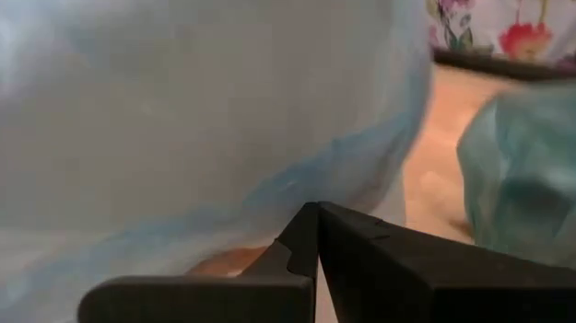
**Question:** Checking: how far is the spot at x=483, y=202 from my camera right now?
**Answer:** Roughly 198 millimeters.

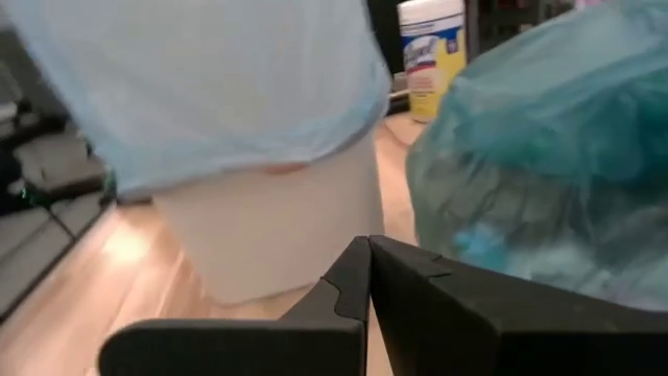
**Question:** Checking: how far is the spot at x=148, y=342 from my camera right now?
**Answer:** Roughly 37 millimeters.

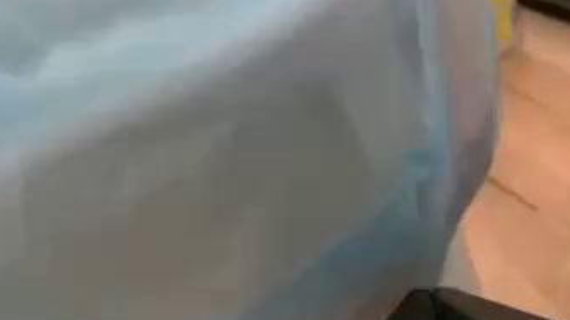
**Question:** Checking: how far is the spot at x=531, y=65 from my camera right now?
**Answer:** Roughly 497 millimeters.

